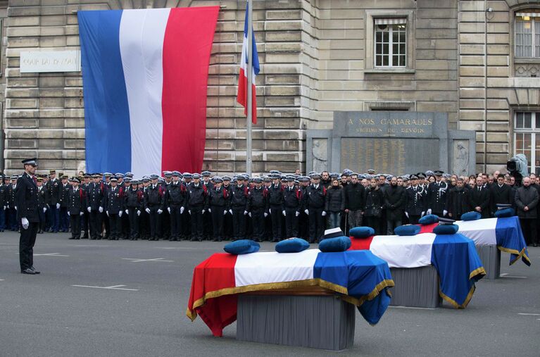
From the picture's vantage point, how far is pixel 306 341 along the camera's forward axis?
8711 mm

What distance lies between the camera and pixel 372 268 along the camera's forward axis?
28.0 feet

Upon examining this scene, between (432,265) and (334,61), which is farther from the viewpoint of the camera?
(334,61)

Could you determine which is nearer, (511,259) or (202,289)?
(202,289)

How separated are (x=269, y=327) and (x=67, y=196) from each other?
1906 cm

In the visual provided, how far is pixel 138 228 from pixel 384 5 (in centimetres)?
1265

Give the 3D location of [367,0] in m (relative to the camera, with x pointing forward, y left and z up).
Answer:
(31.72, -3.43, 6.24)

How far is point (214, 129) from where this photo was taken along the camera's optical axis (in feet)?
100

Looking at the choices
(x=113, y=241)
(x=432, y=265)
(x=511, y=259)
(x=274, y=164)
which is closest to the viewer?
(x=432, y=265)

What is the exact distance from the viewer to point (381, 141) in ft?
91.2

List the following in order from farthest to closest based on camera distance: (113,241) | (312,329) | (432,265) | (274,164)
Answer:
(274,164)
(113,241)
(432,265)
(312,329)

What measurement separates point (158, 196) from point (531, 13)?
15074 millimetres

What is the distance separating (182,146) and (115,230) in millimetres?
5903

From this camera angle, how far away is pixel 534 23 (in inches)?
1230

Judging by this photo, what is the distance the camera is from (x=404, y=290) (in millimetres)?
11688

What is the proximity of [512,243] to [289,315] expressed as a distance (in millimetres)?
6572

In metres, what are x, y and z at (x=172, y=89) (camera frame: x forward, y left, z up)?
(30.16, 3.24, 2.96)

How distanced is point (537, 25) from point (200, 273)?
2503cm

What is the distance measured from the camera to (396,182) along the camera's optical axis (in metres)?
22.7

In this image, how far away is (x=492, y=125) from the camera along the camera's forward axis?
30812mm

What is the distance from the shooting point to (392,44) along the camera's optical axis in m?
32.0

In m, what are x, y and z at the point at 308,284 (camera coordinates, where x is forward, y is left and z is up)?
(8.64, -0.36, -1.01)

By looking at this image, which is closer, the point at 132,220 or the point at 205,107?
the point at 132,220
